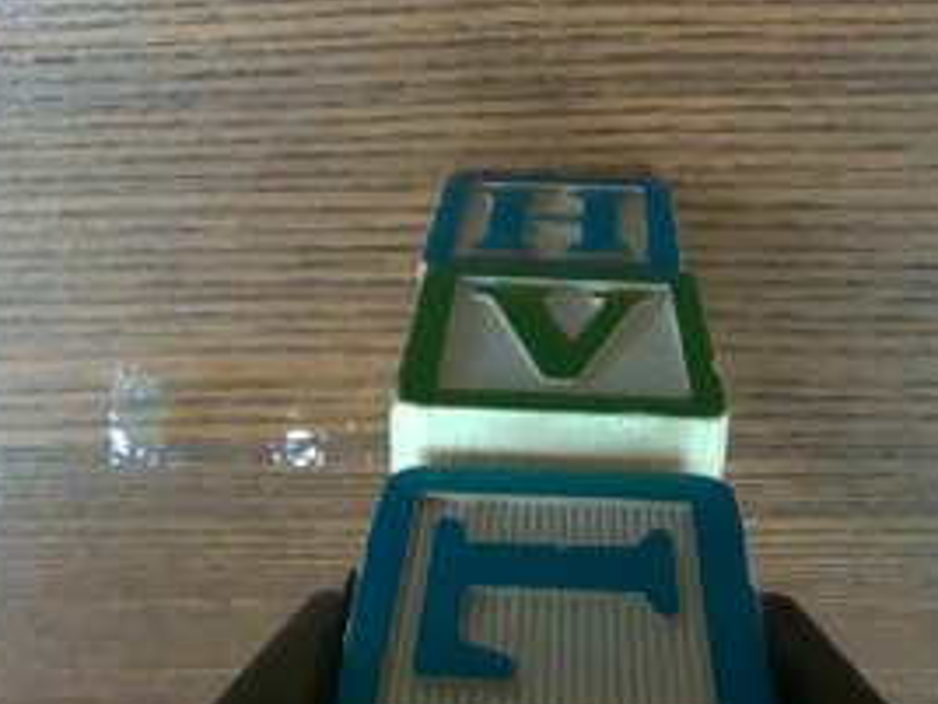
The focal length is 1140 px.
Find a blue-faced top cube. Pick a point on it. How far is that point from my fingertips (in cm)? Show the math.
Where the fingertips would meet: at (554, 648), depth ≈ 9.5 cm
Blue-faced top cube: at (516, 218), depth ≈ 13.8 cm
Forward = object depth - fingertip depth = 13.8 - 9.5 = 4.3 cm
Right of the fingertips ≈ -0.5 cm
Down from the fingertips ≈ -3.6 cm
Distance = √(forward² + right² + down²) = √(4.3² + (-0.5)² + (-3.6)²) = 5.6 cm
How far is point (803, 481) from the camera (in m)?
0.174
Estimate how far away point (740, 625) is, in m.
0.081
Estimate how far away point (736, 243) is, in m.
0.158
